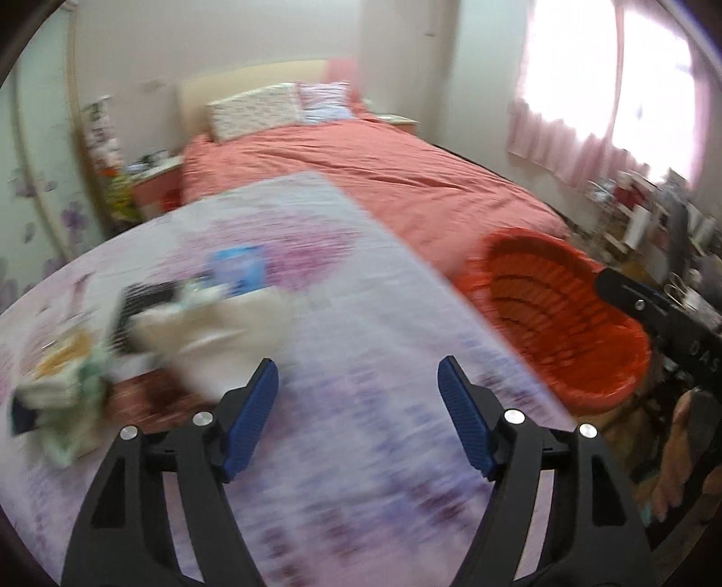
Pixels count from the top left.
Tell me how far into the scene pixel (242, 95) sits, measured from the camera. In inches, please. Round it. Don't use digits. Fifty-seven inches
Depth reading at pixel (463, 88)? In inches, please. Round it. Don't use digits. Eighty-four inches
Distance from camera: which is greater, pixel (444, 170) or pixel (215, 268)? Pixel (444, 170)
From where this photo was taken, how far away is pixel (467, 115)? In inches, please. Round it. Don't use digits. Ninety inches
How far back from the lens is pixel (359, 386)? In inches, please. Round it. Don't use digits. Seven inches
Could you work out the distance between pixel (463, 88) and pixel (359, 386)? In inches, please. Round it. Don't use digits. One hundred twenty-three inches
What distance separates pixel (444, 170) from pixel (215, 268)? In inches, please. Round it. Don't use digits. Forty-eight inches
